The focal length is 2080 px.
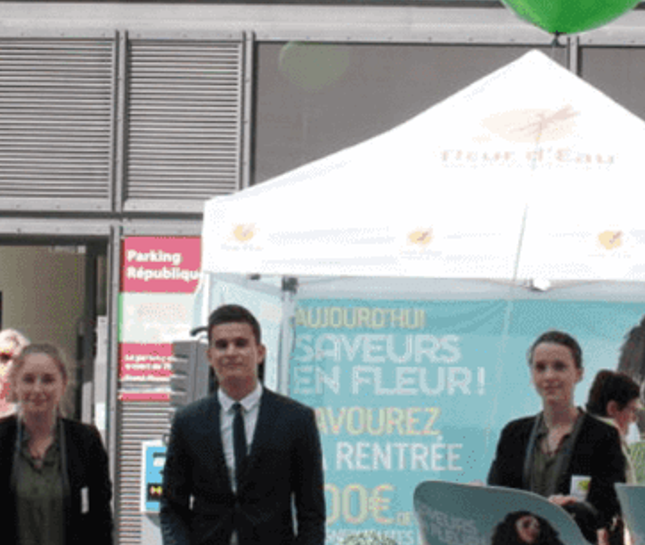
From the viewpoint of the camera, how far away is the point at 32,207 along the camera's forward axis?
47.0ft

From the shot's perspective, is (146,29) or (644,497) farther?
(146,29)

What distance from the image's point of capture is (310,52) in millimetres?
14390

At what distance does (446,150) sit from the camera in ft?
33.0

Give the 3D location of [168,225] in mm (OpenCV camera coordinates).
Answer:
(-1059, -324, 14244)

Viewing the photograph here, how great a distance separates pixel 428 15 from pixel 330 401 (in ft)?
13.8

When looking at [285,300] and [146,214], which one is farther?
[146,214]

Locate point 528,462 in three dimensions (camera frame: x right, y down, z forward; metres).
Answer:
(0.73, 0.67, 7.44)

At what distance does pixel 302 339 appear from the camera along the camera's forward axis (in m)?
11.0

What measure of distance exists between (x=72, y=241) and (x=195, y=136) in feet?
3.71

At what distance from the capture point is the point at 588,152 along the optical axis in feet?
32.9

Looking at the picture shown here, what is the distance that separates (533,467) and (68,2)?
7.93 m

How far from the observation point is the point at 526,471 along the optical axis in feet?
24.4

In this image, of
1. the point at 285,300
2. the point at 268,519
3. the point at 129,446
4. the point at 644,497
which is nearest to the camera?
the point at 644,497

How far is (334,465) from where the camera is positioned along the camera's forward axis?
11100 millimetres

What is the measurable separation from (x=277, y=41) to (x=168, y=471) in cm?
766

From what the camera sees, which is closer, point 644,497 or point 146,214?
point 644,497

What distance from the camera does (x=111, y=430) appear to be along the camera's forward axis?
14168mm

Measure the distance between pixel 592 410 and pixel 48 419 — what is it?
2417 millimetres

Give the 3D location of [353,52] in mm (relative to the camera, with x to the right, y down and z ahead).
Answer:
(215, -1522, 14365)

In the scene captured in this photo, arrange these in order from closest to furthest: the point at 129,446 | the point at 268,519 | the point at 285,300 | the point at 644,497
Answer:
1. the point at 644,497
2. the point at 268,519
3. the point at 285,300
4. the point at 129,446

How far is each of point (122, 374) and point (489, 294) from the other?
12.5 feet

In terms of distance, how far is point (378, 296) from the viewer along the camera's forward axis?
11.0 meters
